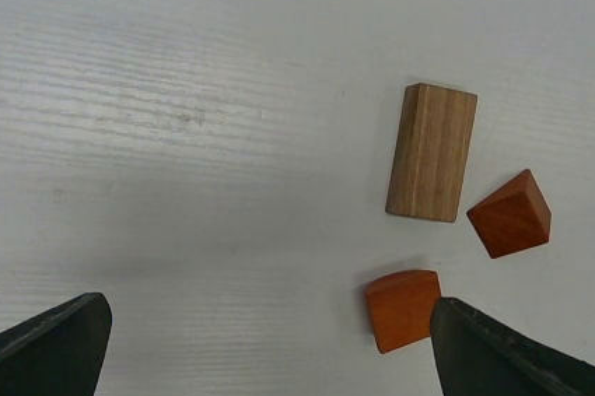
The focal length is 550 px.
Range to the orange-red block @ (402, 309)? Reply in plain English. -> It's about 24.7 cm away.
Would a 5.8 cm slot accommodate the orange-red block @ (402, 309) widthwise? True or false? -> True
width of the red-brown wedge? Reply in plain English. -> Something like 3.6 cm.
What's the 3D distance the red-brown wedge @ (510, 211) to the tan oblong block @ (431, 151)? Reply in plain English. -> Roughly 5.1 cm.
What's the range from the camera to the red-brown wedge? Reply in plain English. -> About 25.9 cm from the camera.
